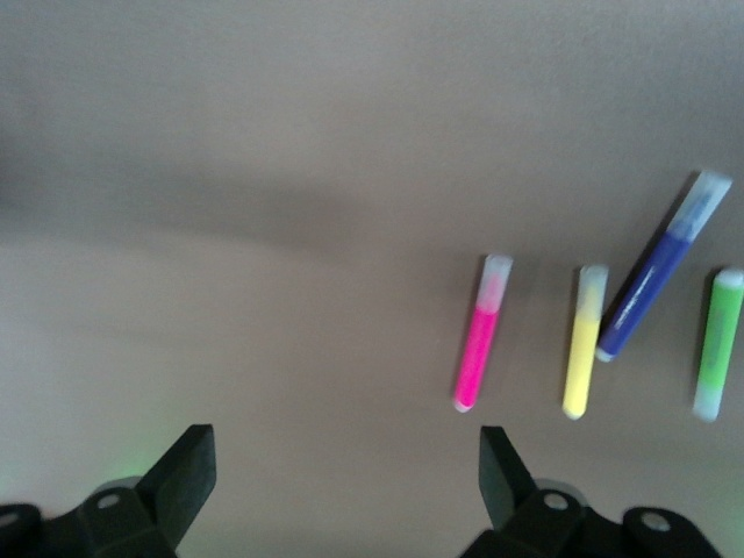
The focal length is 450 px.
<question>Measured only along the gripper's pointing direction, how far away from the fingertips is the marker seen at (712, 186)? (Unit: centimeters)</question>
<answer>7.6 cm</answer>
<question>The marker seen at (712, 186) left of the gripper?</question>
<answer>Nope</answer>
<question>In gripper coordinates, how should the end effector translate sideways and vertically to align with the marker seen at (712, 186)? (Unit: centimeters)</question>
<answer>Right 18.4 cm and up 10.6 cm</answer>
